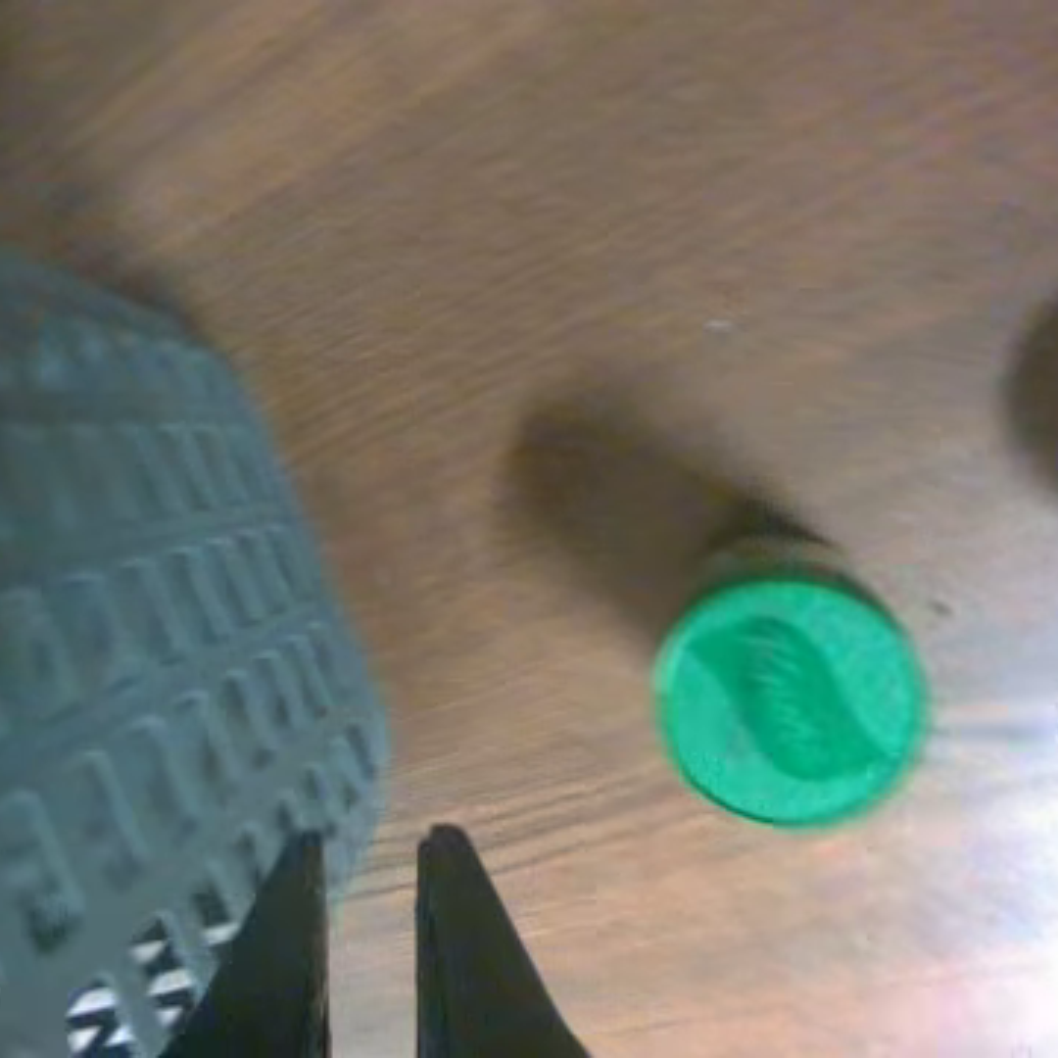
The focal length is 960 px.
What's the green-lidded jar near (792, 677)'s width? Tell me briefly. Approximately 6.5 centimeters.
